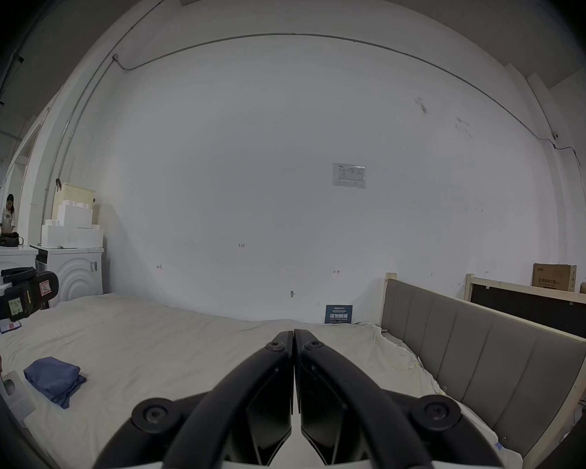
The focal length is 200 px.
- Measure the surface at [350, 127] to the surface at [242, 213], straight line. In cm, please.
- 98.4 centimetres.
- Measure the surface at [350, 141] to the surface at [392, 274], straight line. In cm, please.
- 94.4 centimetres.
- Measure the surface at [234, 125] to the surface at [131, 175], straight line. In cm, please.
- 99.1 centimetres.
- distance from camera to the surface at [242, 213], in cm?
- 124.9 centimetres.
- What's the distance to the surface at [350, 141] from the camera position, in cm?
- 127.3 centimetres.
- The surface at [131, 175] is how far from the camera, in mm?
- 1291 millimetres.
